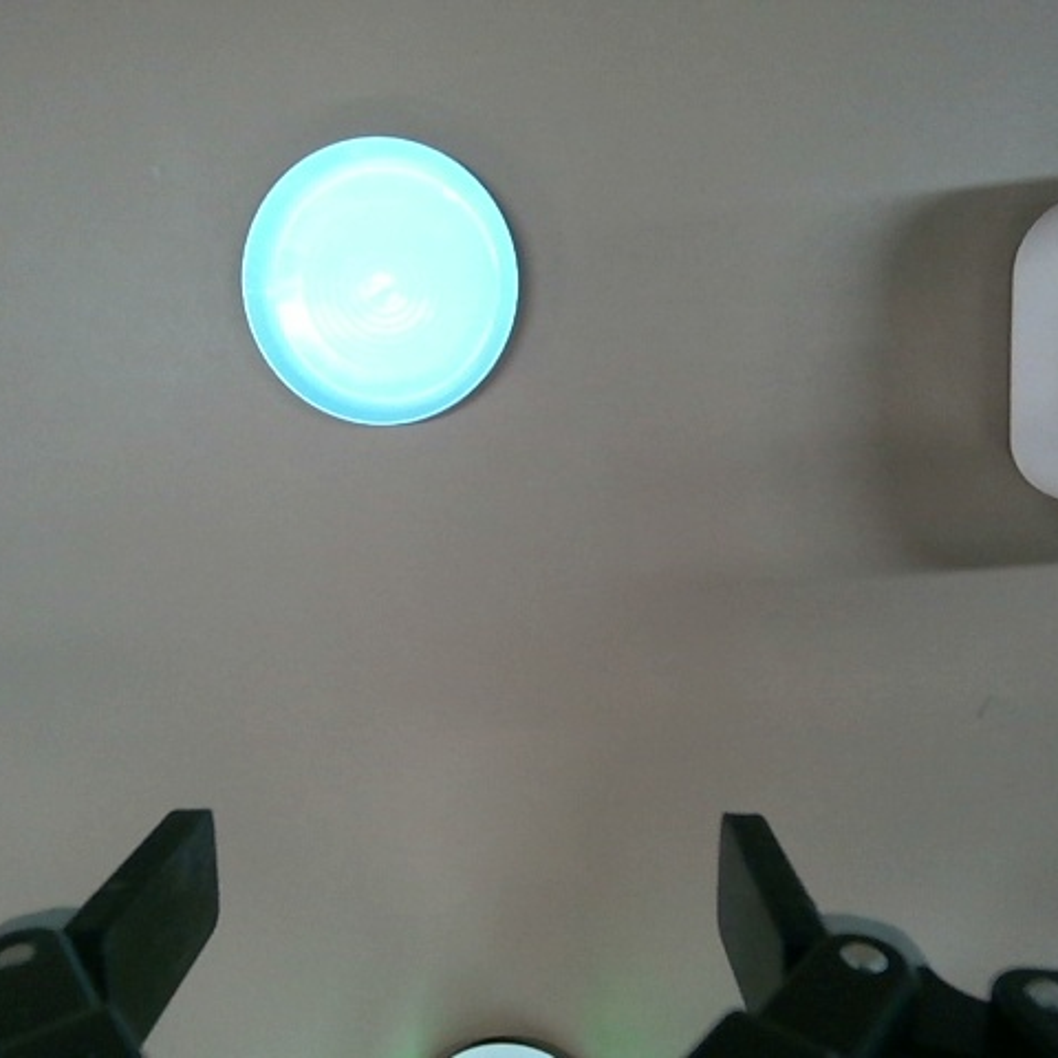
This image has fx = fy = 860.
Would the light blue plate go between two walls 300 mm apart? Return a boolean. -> true
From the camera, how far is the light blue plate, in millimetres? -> 579
